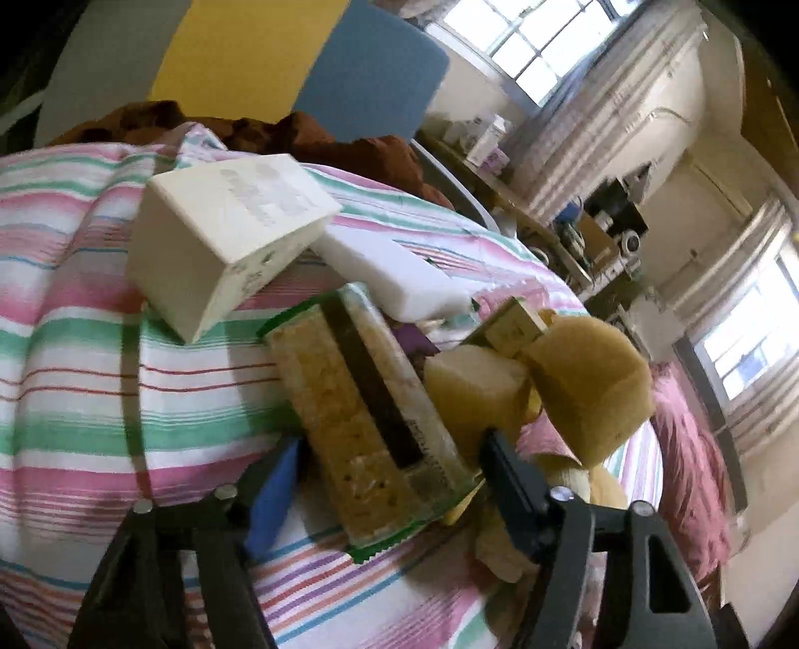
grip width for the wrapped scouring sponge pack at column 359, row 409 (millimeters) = 47
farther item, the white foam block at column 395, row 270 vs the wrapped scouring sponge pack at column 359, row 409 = white foam block
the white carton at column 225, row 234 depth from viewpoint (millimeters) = 86
